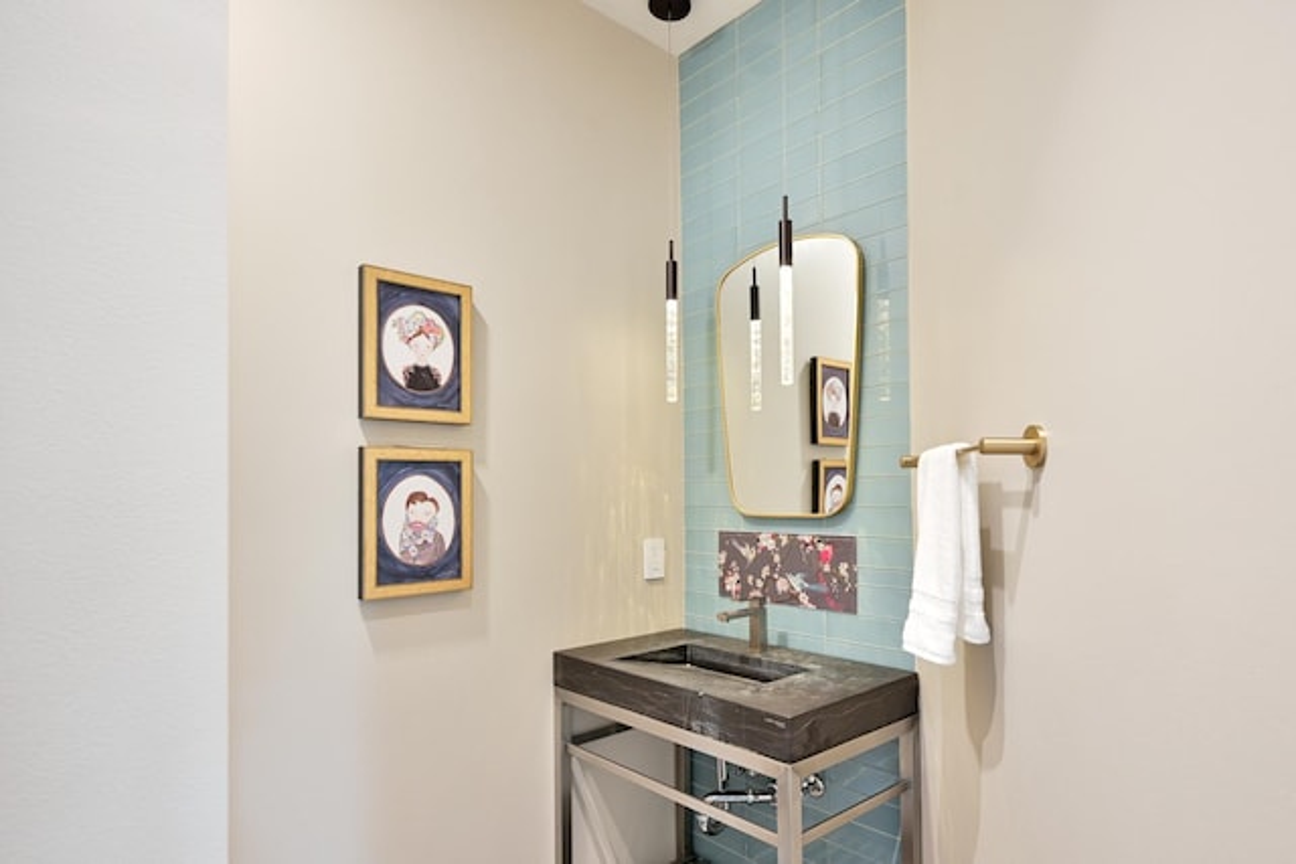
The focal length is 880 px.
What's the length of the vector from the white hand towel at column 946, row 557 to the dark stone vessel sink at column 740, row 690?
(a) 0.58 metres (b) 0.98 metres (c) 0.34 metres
a
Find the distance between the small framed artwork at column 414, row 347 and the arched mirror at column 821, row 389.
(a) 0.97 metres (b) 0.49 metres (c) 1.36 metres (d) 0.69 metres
a
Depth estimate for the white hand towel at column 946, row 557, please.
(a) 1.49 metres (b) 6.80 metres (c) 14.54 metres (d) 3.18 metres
a
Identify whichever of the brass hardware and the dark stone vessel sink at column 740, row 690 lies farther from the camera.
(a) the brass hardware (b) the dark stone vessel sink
b
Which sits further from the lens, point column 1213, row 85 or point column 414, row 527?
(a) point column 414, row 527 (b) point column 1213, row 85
a
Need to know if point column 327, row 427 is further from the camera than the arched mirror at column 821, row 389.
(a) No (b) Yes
a
